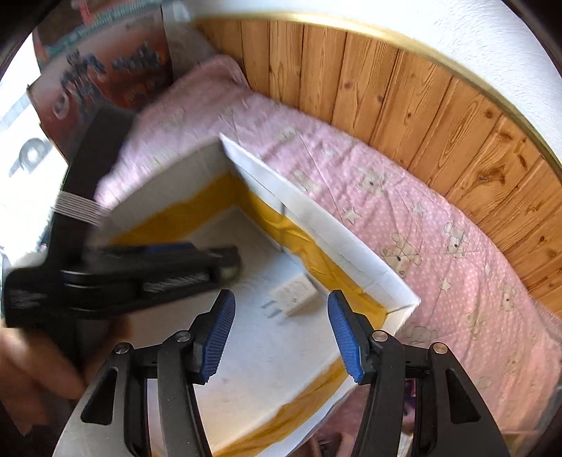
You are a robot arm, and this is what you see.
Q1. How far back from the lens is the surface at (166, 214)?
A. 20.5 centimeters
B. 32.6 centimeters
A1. A

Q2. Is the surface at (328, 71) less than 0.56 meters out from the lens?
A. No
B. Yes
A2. B

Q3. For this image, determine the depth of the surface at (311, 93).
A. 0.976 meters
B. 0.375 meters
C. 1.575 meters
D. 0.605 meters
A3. B

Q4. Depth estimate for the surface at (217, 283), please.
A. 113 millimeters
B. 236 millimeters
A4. A

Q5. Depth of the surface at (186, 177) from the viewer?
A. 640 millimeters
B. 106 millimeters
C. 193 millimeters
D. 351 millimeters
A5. C

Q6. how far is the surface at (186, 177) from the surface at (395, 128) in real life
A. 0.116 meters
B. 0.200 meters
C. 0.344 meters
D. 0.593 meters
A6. C

